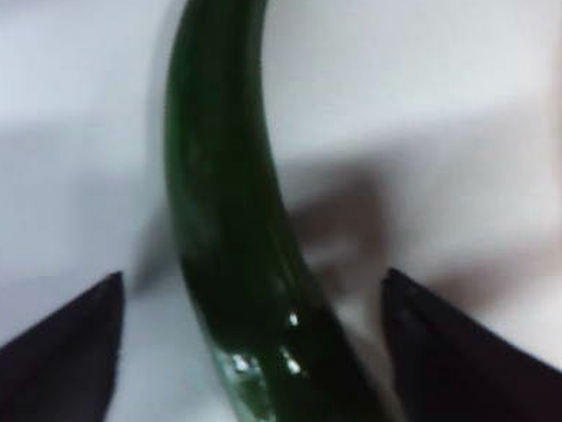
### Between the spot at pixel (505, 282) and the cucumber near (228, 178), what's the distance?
0.075 m

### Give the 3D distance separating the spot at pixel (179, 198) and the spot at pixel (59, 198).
0.040 m

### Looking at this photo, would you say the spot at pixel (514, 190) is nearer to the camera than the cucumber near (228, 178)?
no

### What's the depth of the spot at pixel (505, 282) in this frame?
0.154 m

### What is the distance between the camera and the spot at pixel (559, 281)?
0.156 m

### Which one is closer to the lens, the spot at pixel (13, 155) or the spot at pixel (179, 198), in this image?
the spot at pixel (179, 198)

